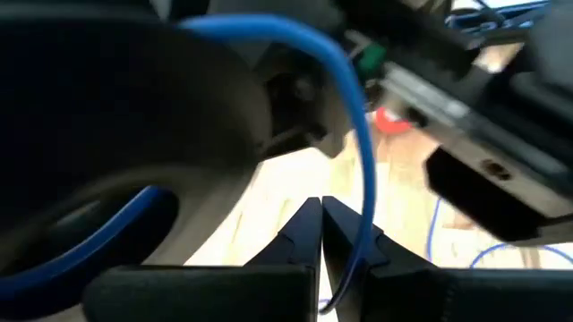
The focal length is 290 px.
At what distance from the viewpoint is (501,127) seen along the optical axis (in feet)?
0.199

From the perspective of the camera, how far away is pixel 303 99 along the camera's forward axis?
0.083 m

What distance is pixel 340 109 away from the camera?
0.079 m

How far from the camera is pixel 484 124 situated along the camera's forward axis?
62 millimetres

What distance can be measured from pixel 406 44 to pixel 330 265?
0.064 metres

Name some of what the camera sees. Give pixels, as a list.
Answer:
- cord (367,171)

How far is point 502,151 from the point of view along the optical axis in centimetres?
6.0

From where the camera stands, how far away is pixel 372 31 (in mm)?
70

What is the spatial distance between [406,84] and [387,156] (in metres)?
0.297

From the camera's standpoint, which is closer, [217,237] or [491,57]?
[217,237]

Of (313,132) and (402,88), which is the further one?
(313,132)

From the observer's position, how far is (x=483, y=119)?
6.2 centimetres

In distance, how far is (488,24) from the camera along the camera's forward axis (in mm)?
418

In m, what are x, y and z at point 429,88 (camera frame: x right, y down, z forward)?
(0.032, -0.017, 0.066)

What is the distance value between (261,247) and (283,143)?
0.830 feet

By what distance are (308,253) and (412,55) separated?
5.2 centimetres

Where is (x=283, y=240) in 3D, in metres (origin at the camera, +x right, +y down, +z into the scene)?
(-0.001, 0.019, 0.071)

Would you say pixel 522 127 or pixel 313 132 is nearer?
pixel 522 127
